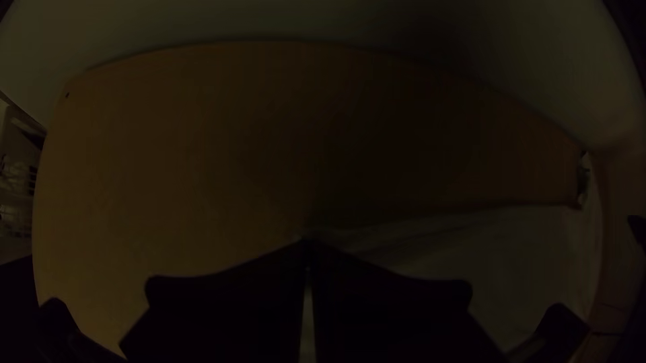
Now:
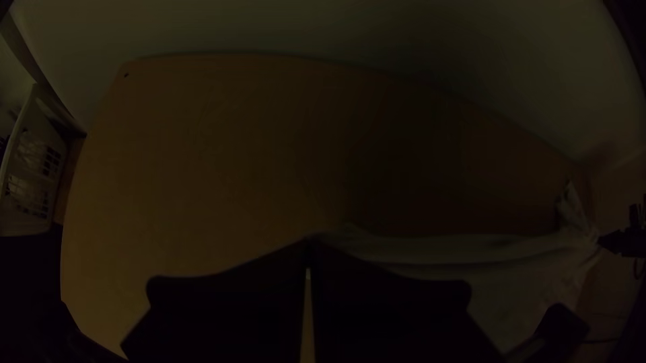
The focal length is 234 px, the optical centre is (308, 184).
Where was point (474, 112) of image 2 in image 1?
[498, 102]
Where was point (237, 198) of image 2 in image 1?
[172, 259]
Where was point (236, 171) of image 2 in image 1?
[167, 222]
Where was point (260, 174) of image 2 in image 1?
[196, 226]
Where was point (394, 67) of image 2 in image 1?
[392, 41]
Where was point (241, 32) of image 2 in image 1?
[180, 18]
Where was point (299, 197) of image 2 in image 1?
[250, 259]
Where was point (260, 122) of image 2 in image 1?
[193, 146]
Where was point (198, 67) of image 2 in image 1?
[130, 74]
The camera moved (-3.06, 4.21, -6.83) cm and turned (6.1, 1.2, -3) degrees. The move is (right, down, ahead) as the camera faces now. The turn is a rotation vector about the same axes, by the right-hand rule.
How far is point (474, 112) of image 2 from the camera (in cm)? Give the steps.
Match in image 1: (498, 102)
Lens distortion: too large to triangulate
Estimated depth ≈ 24.5 cm
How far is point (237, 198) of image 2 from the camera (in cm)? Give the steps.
Match in image 1: (172, 259)
Lens distortion: too large to triangulate
Estimated depth ≈ 18.0 cm
